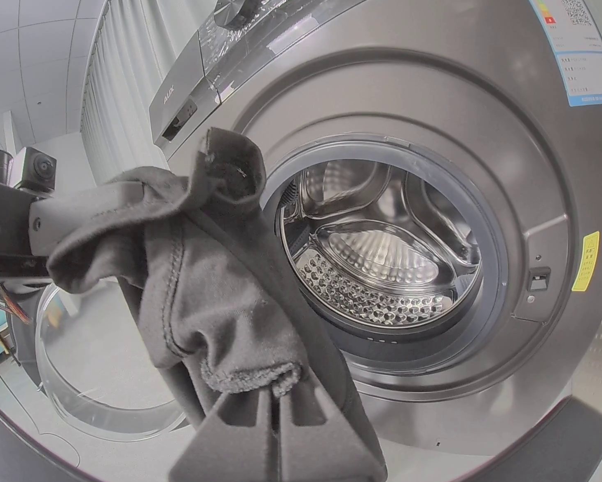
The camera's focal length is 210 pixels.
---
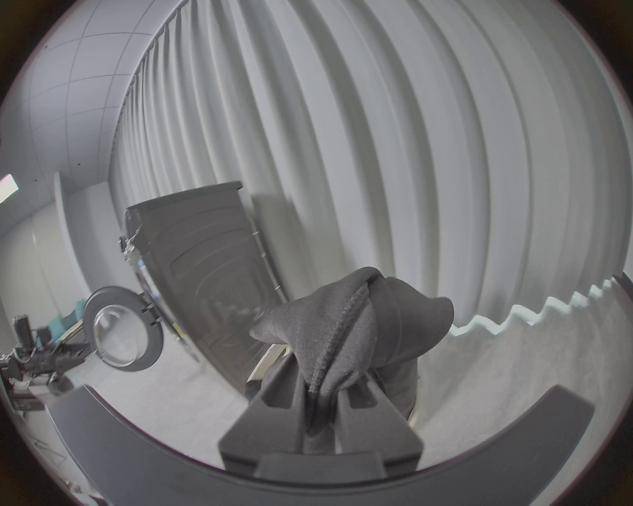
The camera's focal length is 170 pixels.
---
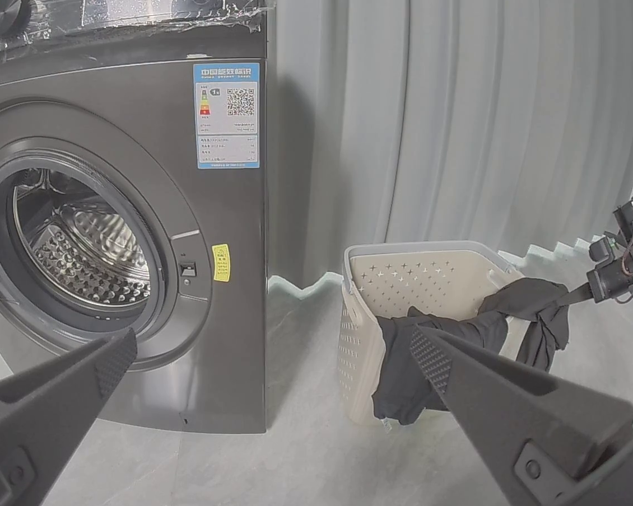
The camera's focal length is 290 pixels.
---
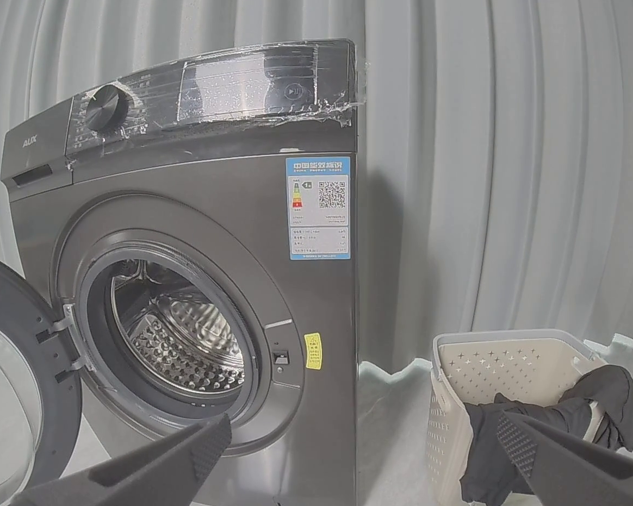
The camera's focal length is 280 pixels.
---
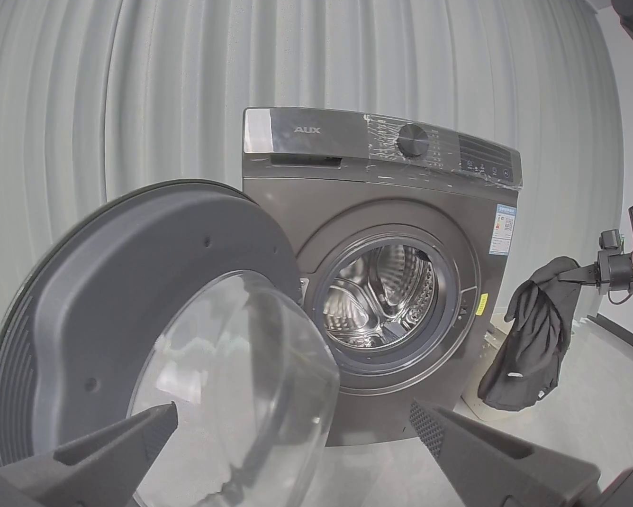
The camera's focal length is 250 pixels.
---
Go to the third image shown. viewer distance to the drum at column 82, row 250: 0.553m
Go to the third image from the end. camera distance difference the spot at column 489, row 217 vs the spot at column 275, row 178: 0.237m
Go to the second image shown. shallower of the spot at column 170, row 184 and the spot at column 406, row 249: the spot at column 406, row 249
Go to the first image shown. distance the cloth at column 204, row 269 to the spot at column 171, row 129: 0.335m
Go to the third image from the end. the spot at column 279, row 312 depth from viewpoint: 0.979m
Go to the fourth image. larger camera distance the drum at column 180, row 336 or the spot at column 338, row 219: the drum at column 180, row 336
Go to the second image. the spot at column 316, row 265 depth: 0.752m
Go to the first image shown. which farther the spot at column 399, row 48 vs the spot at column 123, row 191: the spot at column 399, row 48
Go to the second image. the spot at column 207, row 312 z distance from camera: 0.443m
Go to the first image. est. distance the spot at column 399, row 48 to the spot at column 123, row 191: 0.200m
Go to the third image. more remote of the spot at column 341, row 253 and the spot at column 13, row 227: the spot at column 341, row 253
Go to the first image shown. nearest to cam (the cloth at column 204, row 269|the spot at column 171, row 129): the cloth at column 204, row 269
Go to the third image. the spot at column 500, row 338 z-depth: 0.507m
